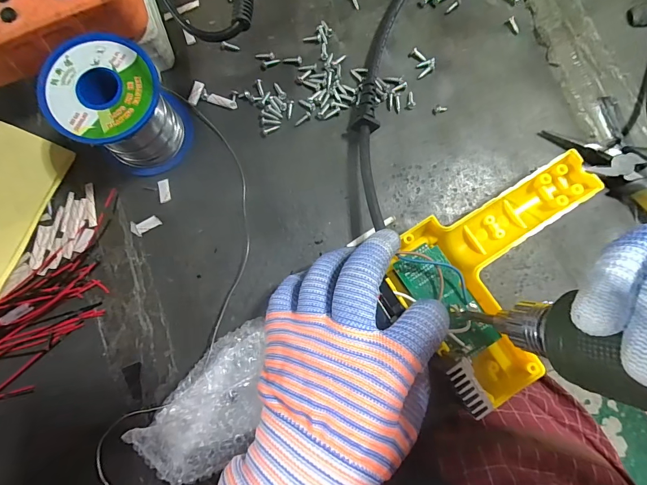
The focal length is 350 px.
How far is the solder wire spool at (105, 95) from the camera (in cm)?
22.9
